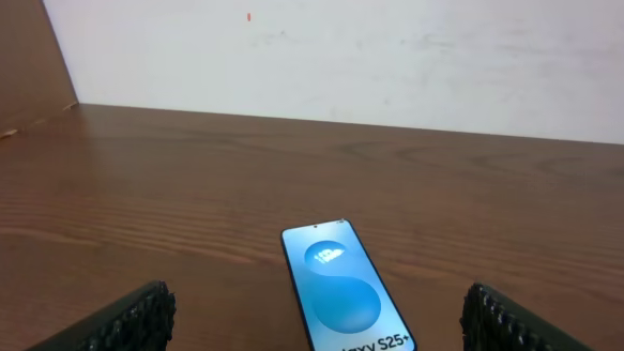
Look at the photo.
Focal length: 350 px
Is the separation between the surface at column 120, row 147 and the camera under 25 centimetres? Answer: No
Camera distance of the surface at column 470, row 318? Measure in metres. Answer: 0.092
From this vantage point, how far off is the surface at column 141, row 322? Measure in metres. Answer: 0.080
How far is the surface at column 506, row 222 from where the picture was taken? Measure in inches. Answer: 15.1
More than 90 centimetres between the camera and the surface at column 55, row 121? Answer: No
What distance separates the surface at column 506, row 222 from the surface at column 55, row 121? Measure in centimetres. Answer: 71.3
